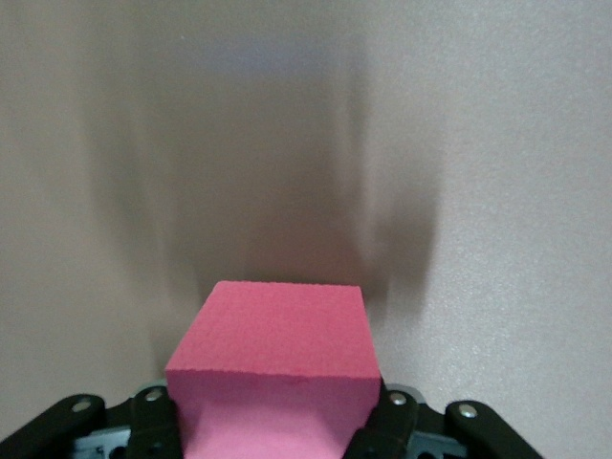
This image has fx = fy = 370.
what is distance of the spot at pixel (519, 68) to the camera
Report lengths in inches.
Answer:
4.8
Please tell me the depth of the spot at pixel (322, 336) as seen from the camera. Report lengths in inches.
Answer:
4.7
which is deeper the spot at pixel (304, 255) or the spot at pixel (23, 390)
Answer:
spot at pixel (23, 390)
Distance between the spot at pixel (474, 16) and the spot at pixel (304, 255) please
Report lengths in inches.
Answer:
4.1
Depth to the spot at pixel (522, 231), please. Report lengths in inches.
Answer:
5.4
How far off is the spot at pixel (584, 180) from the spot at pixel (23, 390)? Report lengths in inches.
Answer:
11.3
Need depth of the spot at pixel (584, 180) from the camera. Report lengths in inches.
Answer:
5.0
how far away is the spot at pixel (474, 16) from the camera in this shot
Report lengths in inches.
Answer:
4.8
